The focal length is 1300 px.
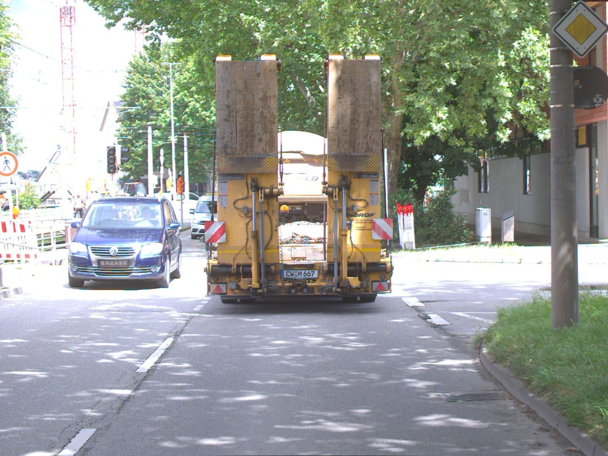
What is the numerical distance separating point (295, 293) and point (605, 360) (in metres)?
8.11

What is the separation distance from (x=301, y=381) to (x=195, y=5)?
30.2m

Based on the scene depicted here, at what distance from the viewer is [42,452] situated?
8.05m

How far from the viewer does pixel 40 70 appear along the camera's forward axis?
196ft

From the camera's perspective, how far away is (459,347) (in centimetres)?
1374

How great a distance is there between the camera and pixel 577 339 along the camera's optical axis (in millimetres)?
11279

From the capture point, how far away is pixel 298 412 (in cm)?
963

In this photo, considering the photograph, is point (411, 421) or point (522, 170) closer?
point (411, 421)

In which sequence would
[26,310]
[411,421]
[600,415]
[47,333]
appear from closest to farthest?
[600,415], [411,421], [47,333], [26,310]

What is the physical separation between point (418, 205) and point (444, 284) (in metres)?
15.5

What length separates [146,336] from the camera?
15.0 metres

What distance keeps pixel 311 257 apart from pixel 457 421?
28.6ft

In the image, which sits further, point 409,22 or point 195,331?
point 409,22

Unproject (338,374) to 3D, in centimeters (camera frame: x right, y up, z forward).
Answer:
(31, -131, 1175)

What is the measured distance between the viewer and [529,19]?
3456 cm

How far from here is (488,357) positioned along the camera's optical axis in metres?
12.9

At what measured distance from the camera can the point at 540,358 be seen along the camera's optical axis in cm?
1075

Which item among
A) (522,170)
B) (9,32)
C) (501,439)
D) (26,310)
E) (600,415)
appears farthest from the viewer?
(9,32)

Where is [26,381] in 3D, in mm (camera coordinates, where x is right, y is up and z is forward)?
(-2389, -1312, 11223)

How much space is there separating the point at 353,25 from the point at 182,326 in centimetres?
1824

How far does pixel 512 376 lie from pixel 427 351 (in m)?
2.71

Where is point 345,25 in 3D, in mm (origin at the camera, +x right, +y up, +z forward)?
(1045, 5114, 33052)

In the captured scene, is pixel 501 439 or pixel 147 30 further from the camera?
pixel 147 30
